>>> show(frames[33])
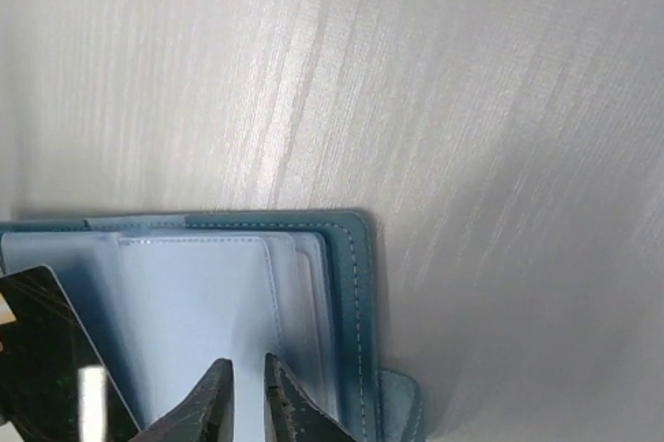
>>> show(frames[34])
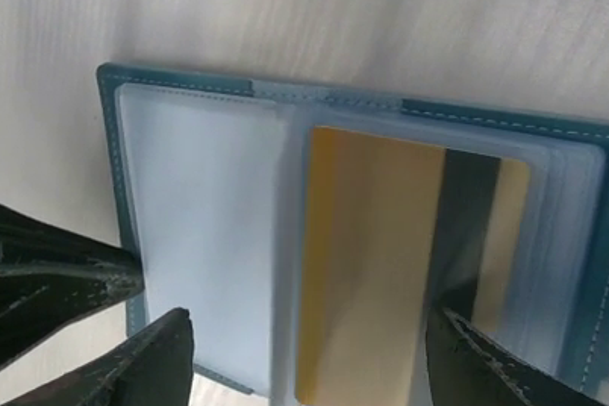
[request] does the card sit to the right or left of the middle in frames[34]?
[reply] right
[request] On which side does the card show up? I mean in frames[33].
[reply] left
